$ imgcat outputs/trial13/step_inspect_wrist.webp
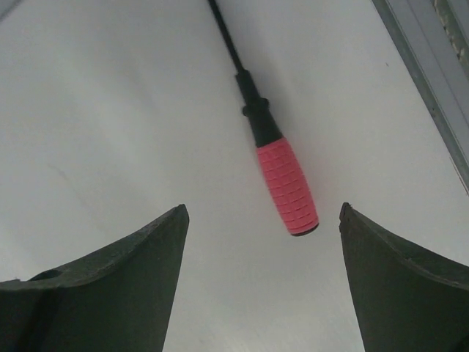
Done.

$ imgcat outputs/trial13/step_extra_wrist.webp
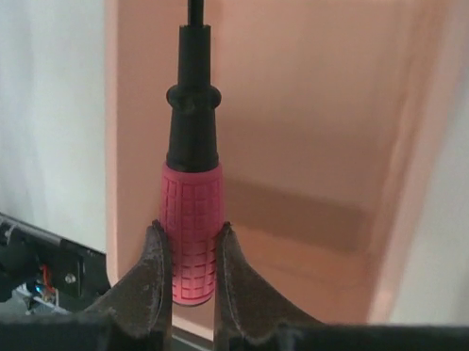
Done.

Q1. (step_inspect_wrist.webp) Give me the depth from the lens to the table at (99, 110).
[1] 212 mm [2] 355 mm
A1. [1] 212 mm

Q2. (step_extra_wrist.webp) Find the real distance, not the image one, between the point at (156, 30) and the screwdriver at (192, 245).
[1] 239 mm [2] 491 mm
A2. [1] 239 mm

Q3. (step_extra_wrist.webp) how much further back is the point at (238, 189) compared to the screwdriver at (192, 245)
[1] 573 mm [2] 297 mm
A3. [2] 297 mm

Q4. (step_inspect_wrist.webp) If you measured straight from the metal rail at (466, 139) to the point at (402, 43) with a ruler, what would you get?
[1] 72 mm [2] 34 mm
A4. [1] 72 mm

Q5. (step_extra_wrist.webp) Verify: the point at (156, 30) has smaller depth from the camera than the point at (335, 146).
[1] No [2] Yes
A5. [2] Yes

